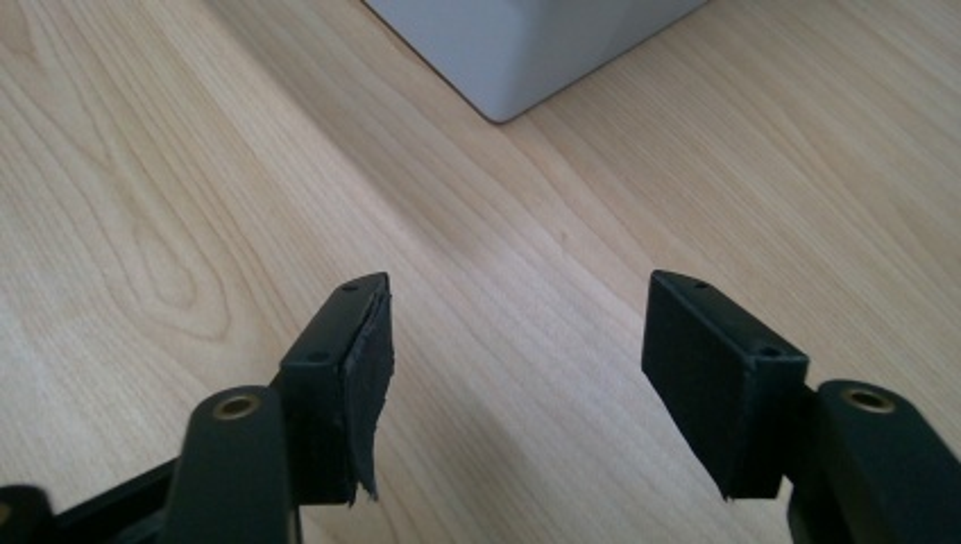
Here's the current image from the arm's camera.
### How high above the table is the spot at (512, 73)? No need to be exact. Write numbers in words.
One inch

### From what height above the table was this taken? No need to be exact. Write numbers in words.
Six inches

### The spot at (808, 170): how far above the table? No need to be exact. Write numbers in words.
Zero inches

